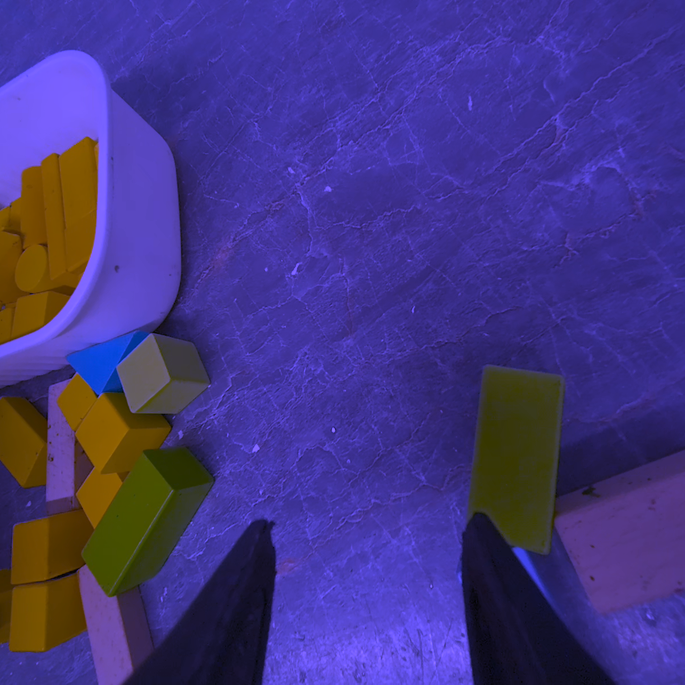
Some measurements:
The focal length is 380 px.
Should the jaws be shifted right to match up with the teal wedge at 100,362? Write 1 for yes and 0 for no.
0
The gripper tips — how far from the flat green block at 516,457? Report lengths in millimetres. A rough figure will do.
72
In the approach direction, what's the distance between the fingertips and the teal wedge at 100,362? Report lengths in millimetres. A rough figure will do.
126
